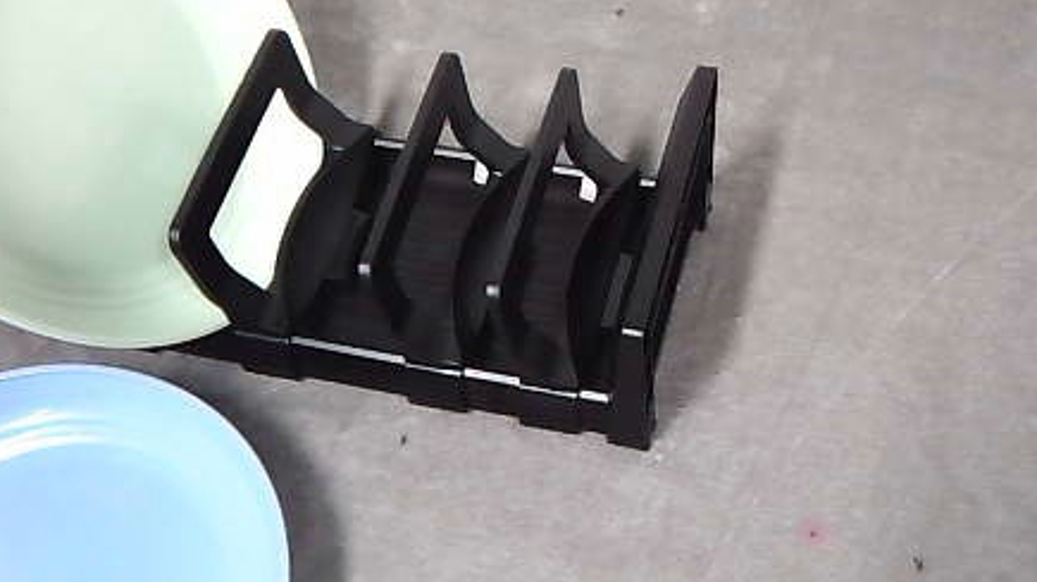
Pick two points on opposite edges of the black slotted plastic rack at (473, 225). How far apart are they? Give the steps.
True size: about 12.2 cm
Edges: (404, 394), (466, 82)
Apparent size = sqrt((466 - 404)^2 + (394 - 82)^2) = 318 px
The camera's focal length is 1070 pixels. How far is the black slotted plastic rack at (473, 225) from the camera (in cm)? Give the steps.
Distance = focal length * true size / apparent size = 1070 * 12.2 / 318 = 41.1 cm
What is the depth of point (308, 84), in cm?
43.3
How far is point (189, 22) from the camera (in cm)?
44.2
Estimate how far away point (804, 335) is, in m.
0.424
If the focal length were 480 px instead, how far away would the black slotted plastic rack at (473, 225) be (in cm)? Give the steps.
Distance = focal length * true size / apparent size = 480 * 12.2 / 318 = 18.4 cm
